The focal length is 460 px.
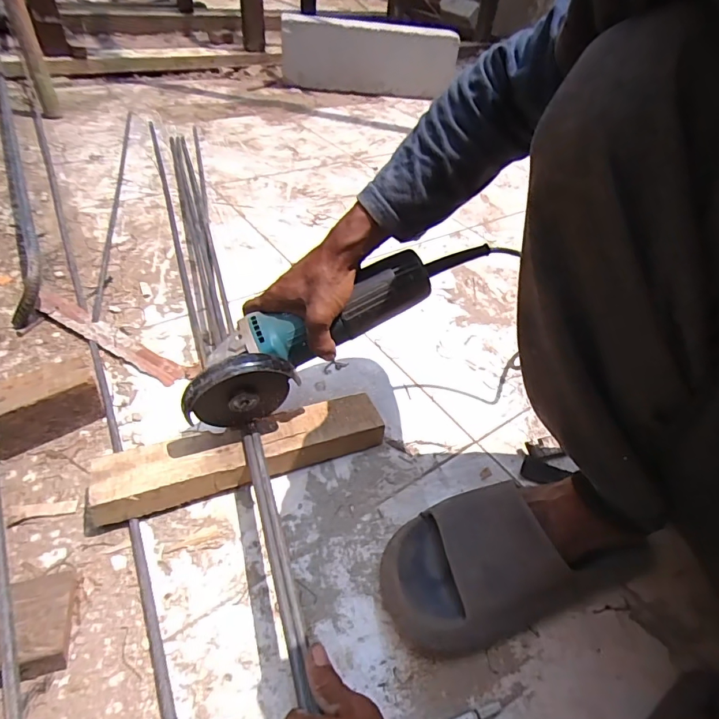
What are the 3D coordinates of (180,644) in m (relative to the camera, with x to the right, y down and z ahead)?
(-0.151, 0.239, 0.386)

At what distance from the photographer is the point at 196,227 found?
2.776 feet

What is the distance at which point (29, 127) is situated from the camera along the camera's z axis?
3.781 ft

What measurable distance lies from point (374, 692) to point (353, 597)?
7.4 centimetres

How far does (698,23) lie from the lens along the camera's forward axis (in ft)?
0.617

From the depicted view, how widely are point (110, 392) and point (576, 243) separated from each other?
21.37 inches

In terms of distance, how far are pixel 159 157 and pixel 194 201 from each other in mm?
285

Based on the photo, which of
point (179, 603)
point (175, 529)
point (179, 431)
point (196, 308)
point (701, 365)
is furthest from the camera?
point (196, 308)

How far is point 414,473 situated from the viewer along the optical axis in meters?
0.528

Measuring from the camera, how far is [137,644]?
381 mm

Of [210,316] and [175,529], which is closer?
[175,529]

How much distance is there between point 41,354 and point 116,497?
29.8 centimetres

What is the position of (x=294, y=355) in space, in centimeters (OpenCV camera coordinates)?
(-6.5, -0.4, 45.7)

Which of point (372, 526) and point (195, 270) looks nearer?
point (372, 526)

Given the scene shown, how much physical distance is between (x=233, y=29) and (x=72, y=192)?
1.805m

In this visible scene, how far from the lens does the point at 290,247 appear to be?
860 millimetres

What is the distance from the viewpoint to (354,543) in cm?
46.2

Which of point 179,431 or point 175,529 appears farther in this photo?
point 179,431

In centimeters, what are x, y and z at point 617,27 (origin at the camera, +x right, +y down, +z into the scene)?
(13.2, -17.0, 23.4)

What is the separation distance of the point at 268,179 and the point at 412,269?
727mm

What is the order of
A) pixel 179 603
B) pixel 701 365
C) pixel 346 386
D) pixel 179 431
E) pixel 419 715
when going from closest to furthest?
pixel 701 365 < pixel 419 715 < pixel 179 603 < pixel 179 431 < pixel 346 386

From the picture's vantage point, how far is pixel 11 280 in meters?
0.710

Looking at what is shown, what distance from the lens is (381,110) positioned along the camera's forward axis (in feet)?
4.999
